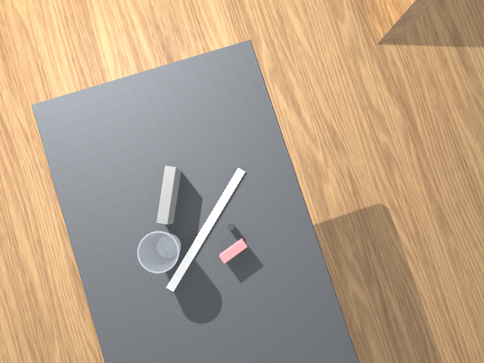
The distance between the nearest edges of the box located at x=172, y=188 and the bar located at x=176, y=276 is 0.058m.
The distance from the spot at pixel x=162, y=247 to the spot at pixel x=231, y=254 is 0.150m.
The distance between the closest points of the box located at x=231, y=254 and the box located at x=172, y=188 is 0.118m.
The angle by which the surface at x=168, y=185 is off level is 0°.
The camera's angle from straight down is 5°.
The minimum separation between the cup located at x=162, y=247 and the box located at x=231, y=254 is 0.078m.
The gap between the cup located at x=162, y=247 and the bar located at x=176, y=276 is 0.014m.
